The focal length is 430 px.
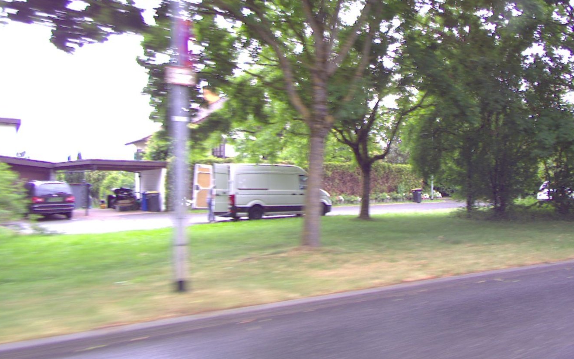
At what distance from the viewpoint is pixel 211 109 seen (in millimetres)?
11243

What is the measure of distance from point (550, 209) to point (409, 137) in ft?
23.3

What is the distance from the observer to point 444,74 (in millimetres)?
9988

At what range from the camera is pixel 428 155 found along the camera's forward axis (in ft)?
60.2

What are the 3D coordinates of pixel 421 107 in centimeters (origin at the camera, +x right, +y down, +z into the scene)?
(573, -294, 1766)

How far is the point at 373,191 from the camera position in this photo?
106ft

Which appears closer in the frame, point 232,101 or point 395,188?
point 232,101

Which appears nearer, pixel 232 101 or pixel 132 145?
pixel 232 101

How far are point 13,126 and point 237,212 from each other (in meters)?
22.7

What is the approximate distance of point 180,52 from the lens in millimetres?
5120

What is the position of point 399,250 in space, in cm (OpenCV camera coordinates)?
(211, 128, 783)

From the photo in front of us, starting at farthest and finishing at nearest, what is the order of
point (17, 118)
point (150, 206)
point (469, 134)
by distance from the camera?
point (17, 118) > point (150, 206) > point (469, 134)

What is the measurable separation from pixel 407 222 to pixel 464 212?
5877mm

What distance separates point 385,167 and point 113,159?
19.7 m

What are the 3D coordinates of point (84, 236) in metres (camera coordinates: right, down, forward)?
(-5.05, 1.37, 11.20)

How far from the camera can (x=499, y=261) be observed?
6.60 m

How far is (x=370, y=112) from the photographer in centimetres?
1577

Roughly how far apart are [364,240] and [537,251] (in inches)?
136

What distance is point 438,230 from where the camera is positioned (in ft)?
36.5

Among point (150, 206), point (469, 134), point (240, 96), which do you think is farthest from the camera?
point (150, 206)

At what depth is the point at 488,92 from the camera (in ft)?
37.2

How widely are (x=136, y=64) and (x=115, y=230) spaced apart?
5.23 metres

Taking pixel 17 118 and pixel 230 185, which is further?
pixel 17 118
